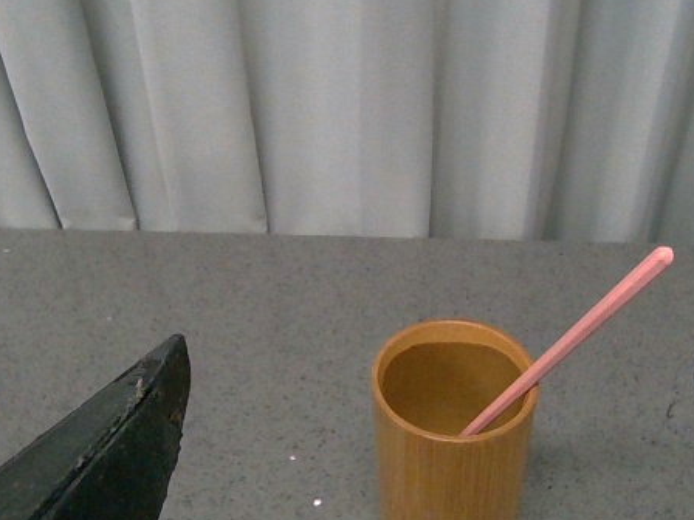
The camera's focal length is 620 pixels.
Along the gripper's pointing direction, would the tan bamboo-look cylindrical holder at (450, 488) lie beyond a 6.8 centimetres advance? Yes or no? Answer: yes
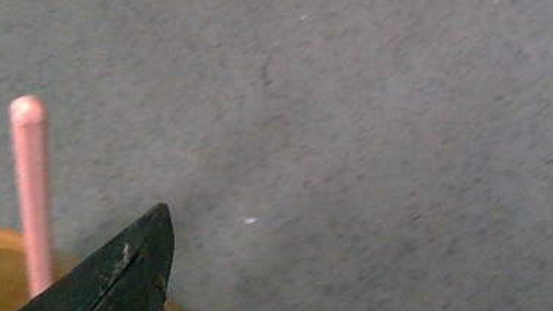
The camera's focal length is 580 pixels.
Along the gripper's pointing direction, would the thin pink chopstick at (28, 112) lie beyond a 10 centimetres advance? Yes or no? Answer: no
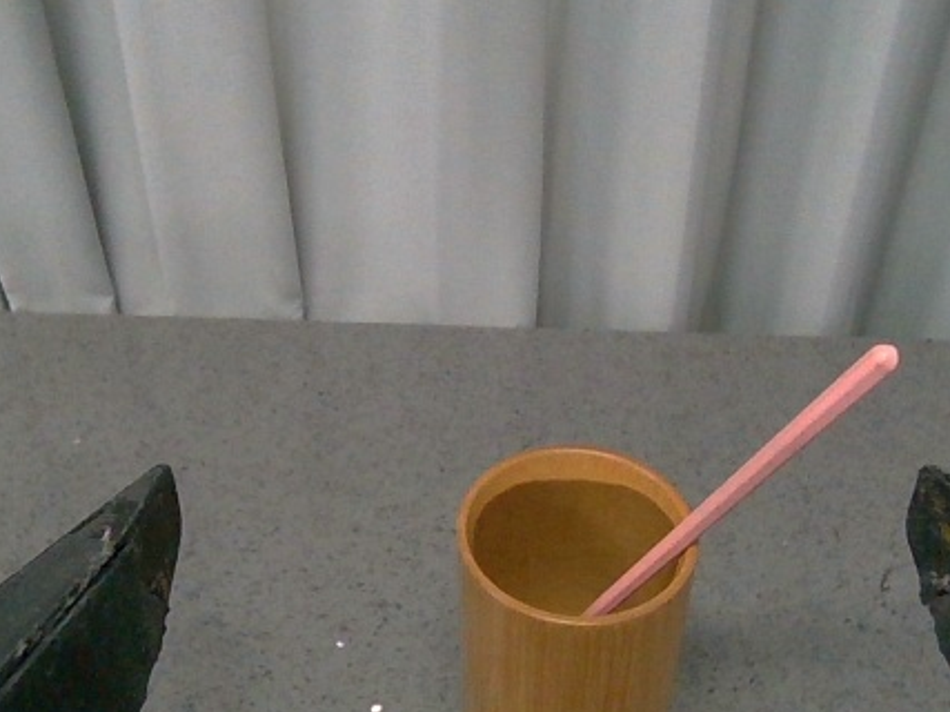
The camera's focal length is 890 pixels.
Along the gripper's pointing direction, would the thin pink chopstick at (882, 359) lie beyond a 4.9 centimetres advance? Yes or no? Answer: yes
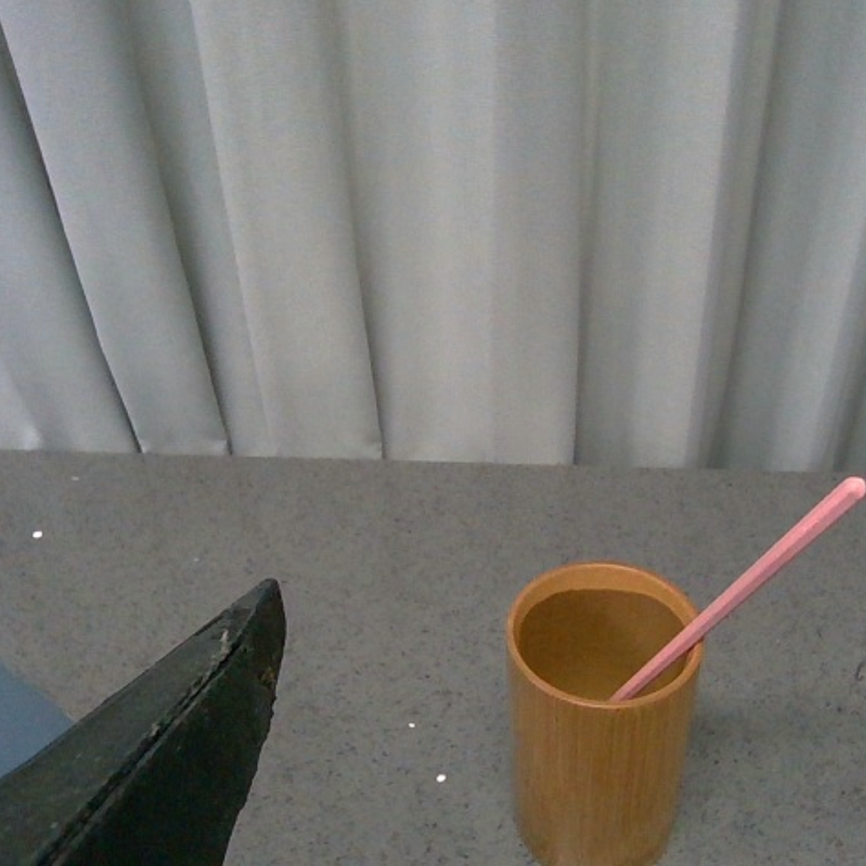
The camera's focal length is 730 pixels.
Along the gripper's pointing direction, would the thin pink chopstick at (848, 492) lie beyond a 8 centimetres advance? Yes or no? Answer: yes
